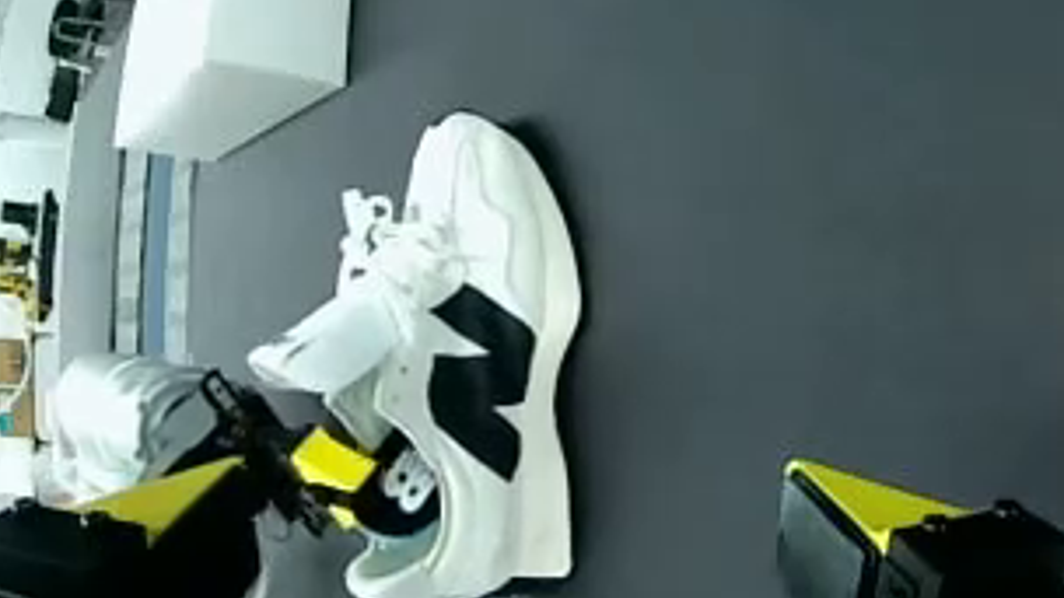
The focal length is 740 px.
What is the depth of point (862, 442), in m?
0.280
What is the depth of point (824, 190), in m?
0.309
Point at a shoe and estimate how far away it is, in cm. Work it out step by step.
Location: (442, 340)
Edges: (253, 355), (561, 363)
Size in the image = √((561 − 253)² + (363 − 355)²) = 308 px
Actual size ≈ 16.6 cm
Depth = focal length × actual size ÷ size in the image = 740 × 16.6 ÷ 308 = 39.9 cm
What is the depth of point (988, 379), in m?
0.242
